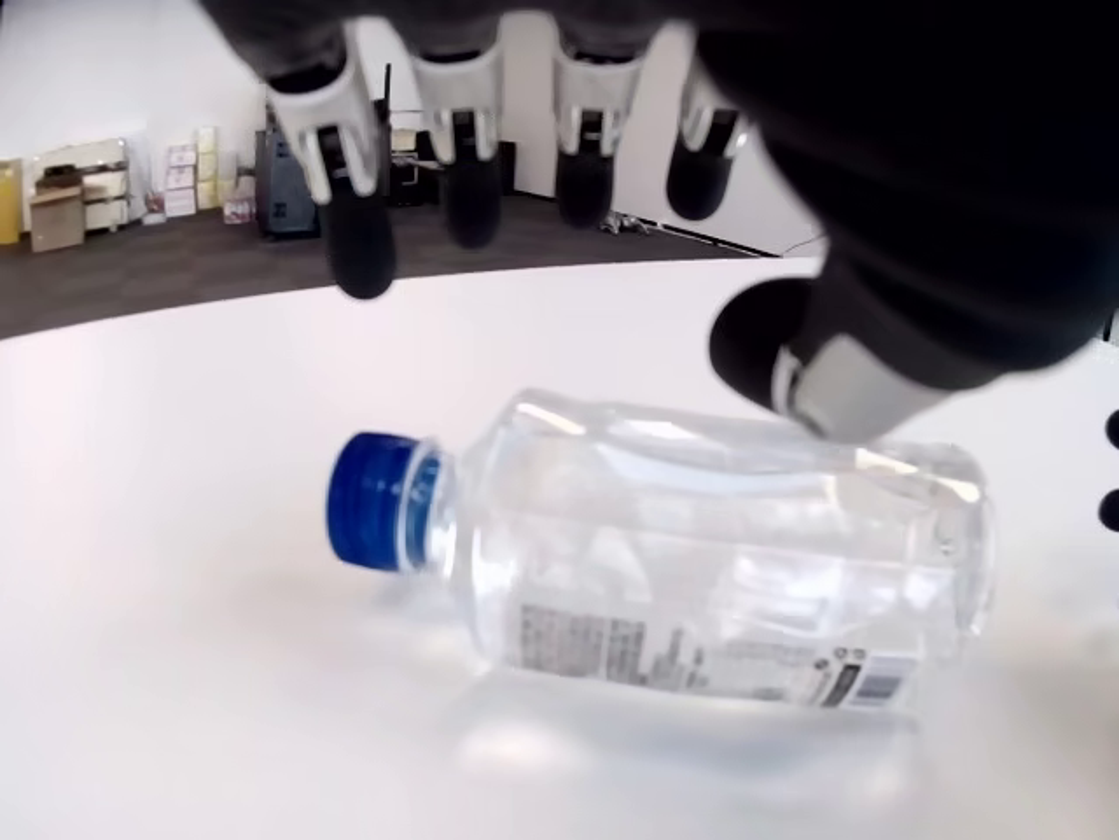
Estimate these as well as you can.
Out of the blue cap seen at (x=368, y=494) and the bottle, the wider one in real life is the bottle.
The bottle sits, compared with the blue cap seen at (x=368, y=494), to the right in the photo.
